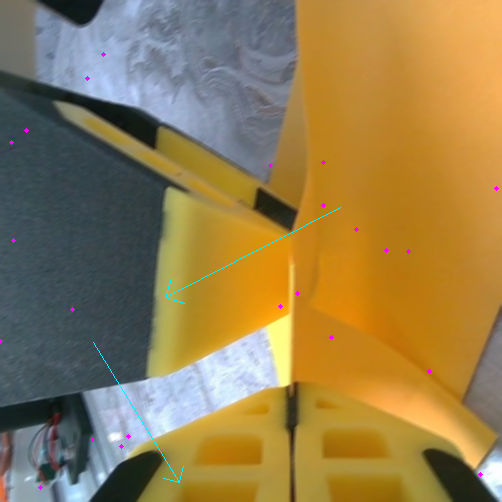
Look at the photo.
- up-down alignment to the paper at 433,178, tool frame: 45 mm up
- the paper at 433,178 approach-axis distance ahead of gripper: 30 mm
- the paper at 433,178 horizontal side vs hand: Right
